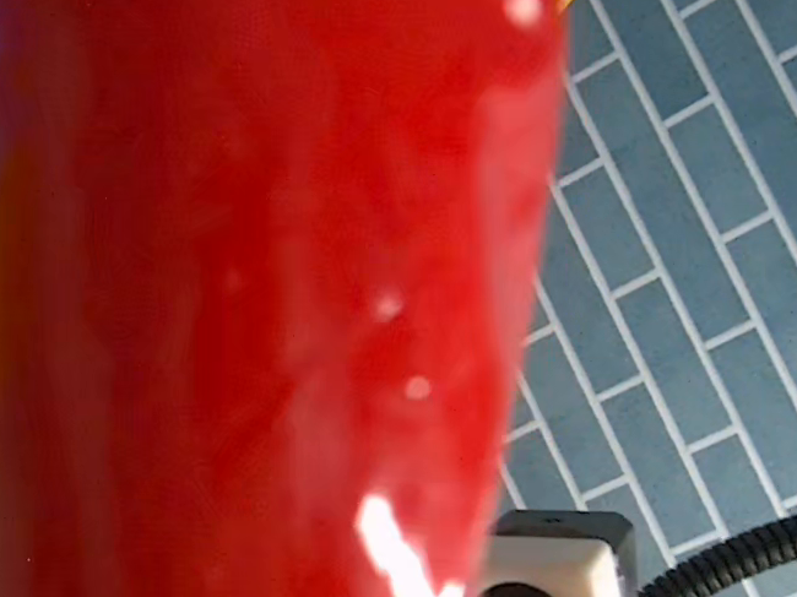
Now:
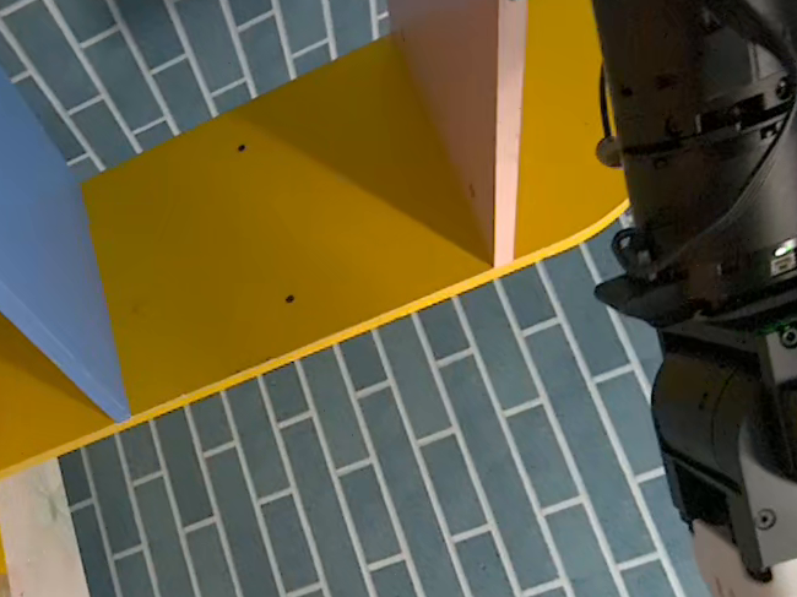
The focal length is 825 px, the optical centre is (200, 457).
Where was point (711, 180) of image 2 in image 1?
moved
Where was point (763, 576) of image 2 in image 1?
moved
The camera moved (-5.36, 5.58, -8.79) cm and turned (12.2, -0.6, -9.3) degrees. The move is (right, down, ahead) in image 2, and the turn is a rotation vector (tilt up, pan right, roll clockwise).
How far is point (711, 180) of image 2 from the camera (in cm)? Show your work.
Match in image 1: it moved, so can't triangulate
Depth ≈ 24.9 cm
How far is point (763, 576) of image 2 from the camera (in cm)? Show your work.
Match in image 1: it moved, so can't triangulate
Depth ≈ 27.8 cm
